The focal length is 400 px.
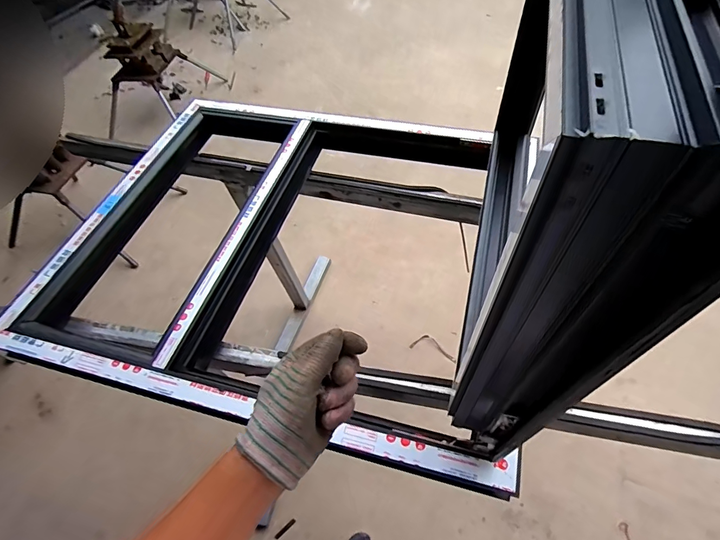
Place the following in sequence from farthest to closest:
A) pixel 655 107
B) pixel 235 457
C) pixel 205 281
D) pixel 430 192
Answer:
pixel 430 192, pixel 205 281, pixel 235 457, pixel 655 107

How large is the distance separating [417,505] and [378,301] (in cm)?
76.5

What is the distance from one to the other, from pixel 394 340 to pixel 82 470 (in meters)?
1.198

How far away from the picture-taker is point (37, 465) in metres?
1.596

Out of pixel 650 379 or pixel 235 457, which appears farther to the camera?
pixel 650 379

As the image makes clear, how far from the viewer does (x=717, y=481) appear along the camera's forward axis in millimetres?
1214

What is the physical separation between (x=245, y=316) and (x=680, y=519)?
1762 millimetres

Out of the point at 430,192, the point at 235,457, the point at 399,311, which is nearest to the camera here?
the point at 235,457

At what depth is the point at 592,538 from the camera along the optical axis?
119.1 centimetres

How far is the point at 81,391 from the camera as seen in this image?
1703 millimetres

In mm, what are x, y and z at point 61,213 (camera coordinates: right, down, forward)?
(-1687, -329, 2355)

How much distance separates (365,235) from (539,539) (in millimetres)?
1324

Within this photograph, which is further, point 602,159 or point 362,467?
point 362,467

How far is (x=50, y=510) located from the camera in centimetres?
145.0

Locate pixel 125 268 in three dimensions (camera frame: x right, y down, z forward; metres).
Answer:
(-1.097, -0.012, 1.946)

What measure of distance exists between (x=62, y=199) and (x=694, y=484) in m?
2.736

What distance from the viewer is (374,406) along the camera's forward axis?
1075mm

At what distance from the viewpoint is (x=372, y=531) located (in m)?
1.266

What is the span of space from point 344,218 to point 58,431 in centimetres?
143.1

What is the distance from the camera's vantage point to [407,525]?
1.254 metres

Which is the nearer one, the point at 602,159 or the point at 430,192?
the point at 602,159

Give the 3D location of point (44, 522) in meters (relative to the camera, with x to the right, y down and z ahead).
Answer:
(-1.047, 0.840, 1.445)

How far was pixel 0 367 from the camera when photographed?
1.927m
